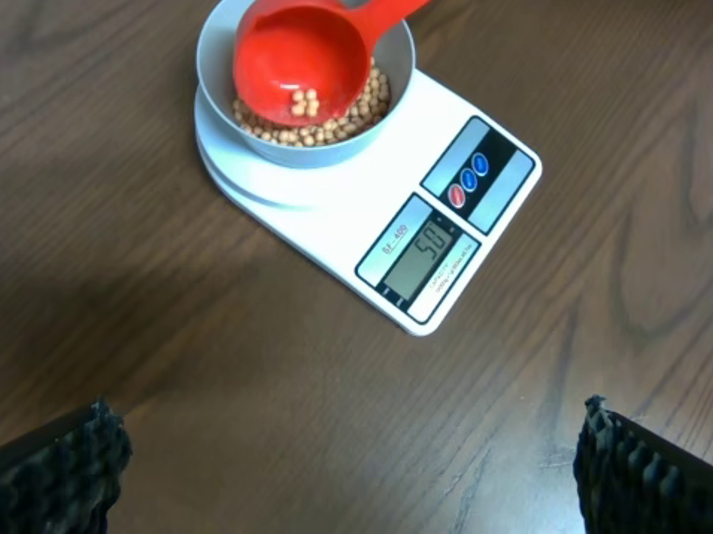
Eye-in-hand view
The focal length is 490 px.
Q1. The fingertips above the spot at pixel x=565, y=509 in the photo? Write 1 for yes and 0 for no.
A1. 1.

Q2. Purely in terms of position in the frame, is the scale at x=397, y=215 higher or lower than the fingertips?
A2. In the frame, the scale at x=397, y=215 appears higher than the fingertips.

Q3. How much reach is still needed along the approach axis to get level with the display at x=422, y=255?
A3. 8.2 inches along the approach axis.

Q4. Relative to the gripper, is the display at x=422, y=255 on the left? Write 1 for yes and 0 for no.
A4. 0

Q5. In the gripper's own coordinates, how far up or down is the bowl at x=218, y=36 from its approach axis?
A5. About 2.7 inches up.

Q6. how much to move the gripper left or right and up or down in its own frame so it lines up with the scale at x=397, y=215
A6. To line the gripper up with the scale at x=397, y=215 in its own frame, it should move 1.1 inches to the right and 1.4 inches down.

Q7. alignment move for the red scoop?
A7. The move is 0.8 inches to the left and 2.7 inches up.

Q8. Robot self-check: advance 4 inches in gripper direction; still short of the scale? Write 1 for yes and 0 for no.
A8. 1

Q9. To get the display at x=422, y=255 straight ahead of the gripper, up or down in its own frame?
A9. To aim directly at the display at x=422, y=255, the end effector must shift, in its own frame, down.

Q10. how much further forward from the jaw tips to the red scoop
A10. About 7.0 inches along the axis.

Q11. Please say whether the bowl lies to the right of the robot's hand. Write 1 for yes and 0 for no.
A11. 0

